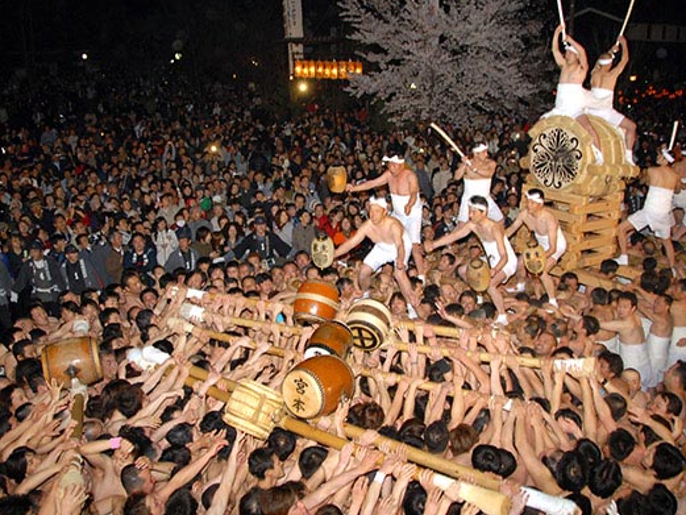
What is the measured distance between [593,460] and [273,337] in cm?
319

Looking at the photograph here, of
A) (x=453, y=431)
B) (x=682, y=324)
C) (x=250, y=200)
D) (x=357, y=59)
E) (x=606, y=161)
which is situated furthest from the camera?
(x=357, y=59)

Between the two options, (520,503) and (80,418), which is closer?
(520,503)

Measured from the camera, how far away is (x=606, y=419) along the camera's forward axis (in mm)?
4696

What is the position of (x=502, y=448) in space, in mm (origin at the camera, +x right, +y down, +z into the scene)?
(1157, 1387, 4424)

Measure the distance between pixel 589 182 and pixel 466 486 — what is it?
19.7 feet

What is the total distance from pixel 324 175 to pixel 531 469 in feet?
33.5

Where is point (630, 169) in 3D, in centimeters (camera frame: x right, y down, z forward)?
(409, -126, 860)

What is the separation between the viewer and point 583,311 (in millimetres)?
7634

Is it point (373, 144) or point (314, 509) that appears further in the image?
point (373, 144)

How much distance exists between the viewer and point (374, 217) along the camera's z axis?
7.77m

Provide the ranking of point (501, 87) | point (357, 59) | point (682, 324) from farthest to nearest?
1. point (357, 59)
2. point (501, 87)
3. point (682, 324)

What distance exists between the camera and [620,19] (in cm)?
2659

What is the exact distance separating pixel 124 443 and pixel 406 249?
4740 mm

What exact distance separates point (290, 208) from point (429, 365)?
5755 millimetres

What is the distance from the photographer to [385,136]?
19914mm

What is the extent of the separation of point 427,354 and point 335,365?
1637mm

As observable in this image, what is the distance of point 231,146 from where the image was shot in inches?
691

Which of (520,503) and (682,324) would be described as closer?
(520,503)

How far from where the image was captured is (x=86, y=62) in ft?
132

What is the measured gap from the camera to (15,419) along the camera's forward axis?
16.8 ft

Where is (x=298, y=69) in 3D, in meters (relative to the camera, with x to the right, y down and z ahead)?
(-1.76, -7.41, 23.42)

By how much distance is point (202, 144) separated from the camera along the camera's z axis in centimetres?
1877
